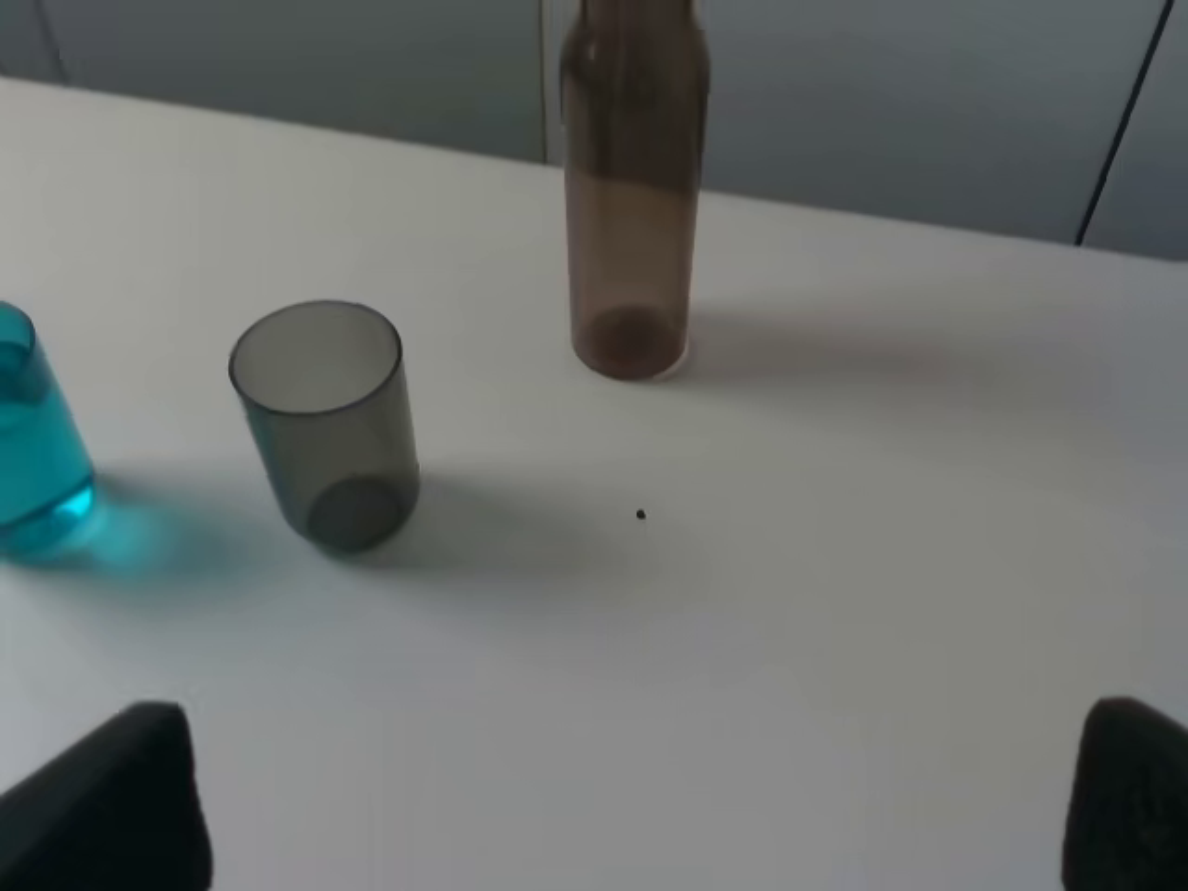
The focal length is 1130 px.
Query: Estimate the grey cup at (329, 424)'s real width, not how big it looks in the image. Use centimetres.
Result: About 5.7cm
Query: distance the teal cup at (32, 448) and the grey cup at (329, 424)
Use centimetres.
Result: About 11.9cm
